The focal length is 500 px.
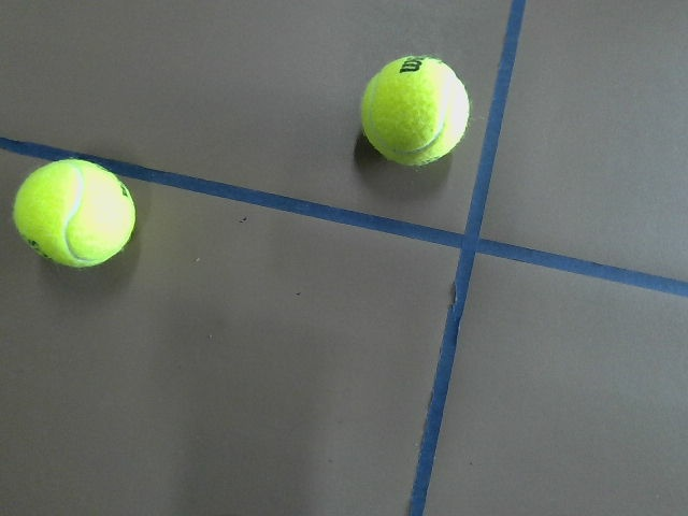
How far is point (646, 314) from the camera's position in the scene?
34.1cm

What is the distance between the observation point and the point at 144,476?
33.7cm

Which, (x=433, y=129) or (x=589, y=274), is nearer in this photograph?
(x=433, y=129)

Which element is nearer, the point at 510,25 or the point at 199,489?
the point at 199,489

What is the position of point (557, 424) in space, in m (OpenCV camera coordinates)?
(0.144, 0.114, 0.336)

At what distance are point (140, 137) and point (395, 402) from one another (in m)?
0.26

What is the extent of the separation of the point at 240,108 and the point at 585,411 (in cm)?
31.9

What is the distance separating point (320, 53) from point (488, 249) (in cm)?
18.5

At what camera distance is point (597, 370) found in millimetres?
339

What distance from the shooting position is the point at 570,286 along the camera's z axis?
0.34m

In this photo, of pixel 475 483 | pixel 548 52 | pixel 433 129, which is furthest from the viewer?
pixel 548 52

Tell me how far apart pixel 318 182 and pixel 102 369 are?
0.651ft

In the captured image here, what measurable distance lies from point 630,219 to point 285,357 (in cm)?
25.8

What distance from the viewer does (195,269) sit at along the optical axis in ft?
1.14

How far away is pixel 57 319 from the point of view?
347 mm

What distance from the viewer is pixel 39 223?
0.29 m

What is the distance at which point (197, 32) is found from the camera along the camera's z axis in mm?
362

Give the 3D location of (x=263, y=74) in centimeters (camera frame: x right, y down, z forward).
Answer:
(-5.9, -13.1, 35.9)

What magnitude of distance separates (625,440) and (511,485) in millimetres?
83

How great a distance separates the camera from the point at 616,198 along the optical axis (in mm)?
348

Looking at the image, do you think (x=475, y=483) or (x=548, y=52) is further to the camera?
(x=548, y=52)

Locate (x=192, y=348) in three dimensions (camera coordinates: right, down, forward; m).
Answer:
(-0.105, 0.064, 0.344)

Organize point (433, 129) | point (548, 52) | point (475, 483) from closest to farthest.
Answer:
point (433, 129)
point (475, 483)
point (548, 52)
